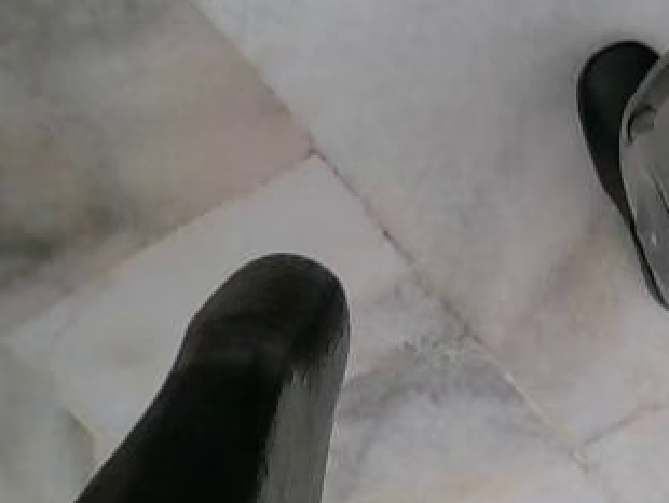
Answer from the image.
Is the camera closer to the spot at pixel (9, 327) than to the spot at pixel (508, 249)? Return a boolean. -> False
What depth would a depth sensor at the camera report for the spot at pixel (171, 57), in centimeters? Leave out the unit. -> 63.0
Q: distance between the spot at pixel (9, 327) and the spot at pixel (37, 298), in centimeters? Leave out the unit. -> 3.5
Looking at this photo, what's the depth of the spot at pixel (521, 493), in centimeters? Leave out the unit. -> 65.7
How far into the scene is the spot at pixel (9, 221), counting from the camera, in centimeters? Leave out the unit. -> 69.1
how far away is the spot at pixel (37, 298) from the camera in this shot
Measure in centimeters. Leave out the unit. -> 70.2
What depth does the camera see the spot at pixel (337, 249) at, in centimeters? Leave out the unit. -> 63.8
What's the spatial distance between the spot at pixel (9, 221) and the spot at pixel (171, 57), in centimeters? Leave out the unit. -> 17.8
